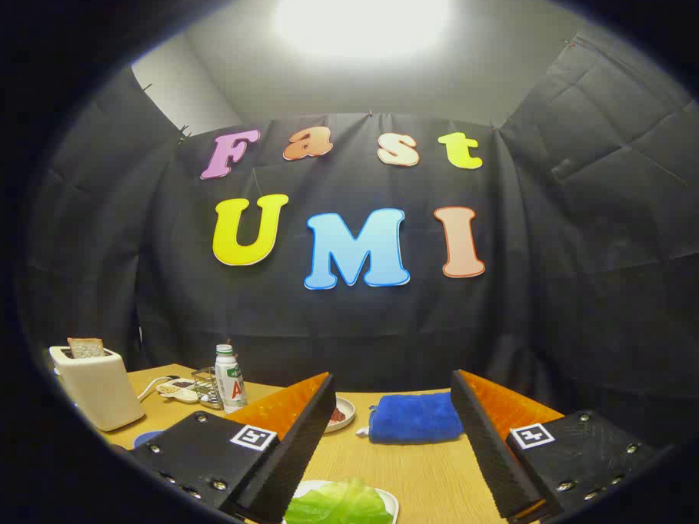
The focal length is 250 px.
Input: Compute the depth of the surface at column 319, row 210 in camera coordinates.
(1) 45.3 centimeters
(2) 22.9 centimeters
(3) 89.5 centimeters
Output: 3
Input: How far back from the lens is the surface at column 181, row 321?
(1) 83.3 centimeters
(2) 179.5 centimeters
(3) 386.9 centimeters
(4) 38.6 centimeters
Output: 1
Input: Let me know the depth of the surface at column 402, row 181.
(1) 63.2 centimeters
(2) 89.2 centimeters
Output: 2
Input: For this image, determine the depth of the surface at column 484, row 442.
(1) 13.7 centimeters
(2) 6.2 centimeters
Output: 2
